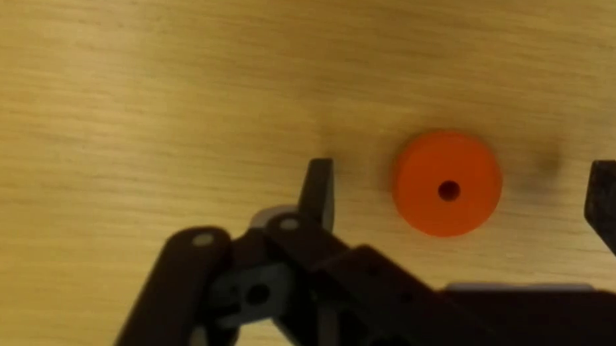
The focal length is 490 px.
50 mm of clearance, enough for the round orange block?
yes
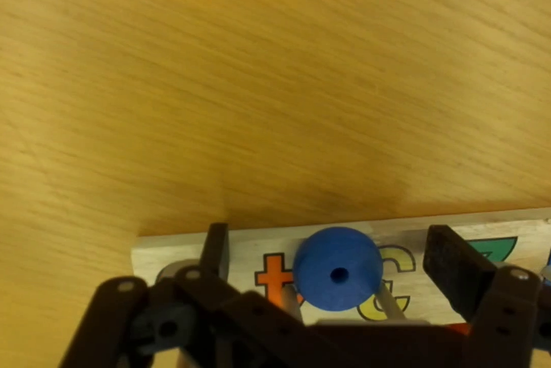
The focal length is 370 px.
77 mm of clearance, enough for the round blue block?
yes
